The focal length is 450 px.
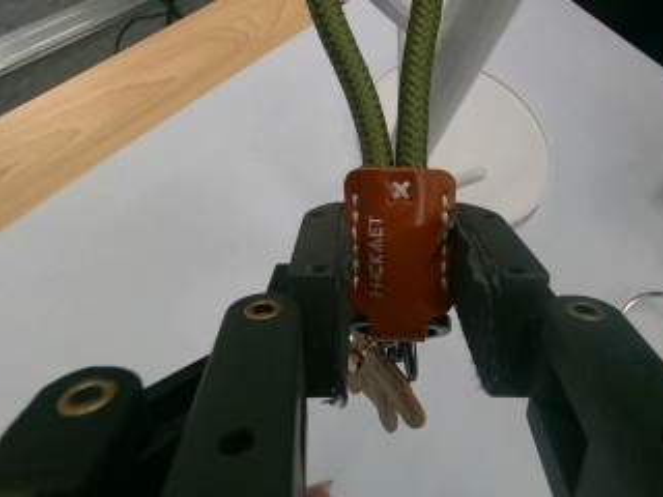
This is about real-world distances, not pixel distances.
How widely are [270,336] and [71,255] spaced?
265mm

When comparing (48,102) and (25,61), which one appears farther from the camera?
(25,61)

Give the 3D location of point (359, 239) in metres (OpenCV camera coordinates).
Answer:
(0.006, -0.002, 0.101)

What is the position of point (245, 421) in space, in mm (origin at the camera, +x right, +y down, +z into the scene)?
(-10, 21, 55)

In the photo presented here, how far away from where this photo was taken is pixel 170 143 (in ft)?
1.09

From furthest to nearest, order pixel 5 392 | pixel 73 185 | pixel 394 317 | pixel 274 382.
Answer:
pixel 73 185, pixel 5 392, pixel 394 317, pixel 274 382

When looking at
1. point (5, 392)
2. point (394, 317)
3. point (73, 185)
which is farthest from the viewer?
point (73, 185)

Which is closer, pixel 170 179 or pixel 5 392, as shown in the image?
pixel 5 392

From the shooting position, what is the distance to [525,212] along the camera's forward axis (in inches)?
13.51

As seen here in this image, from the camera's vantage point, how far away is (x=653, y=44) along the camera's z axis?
534 millimetres

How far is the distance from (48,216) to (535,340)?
1.009 ft

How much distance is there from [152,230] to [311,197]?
0.11 metres

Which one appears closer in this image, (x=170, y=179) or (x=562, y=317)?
(x=562, y=317)

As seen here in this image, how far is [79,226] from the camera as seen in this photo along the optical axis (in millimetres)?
297

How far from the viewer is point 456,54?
0.458 ft

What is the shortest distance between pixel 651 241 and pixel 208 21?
44.0cm

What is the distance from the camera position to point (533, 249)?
346mm

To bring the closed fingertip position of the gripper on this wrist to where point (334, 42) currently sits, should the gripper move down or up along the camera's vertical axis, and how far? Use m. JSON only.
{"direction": "up", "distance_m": 0.042}

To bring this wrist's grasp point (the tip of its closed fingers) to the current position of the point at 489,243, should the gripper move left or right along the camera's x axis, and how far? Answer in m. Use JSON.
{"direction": "right", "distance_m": 0.017}

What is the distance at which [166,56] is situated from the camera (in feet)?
1.27

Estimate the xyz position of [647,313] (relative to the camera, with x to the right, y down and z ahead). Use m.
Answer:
(0.255, 0.053, 0.340)

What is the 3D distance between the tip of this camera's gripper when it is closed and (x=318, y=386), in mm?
42

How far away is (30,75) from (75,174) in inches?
37.29

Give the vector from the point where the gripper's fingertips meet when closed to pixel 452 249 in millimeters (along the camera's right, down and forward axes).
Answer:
(13, 5, -6)

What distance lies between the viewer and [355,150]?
35.6cm

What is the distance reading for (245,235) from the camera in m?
0.31

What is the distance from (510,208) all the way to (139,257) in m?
0.27
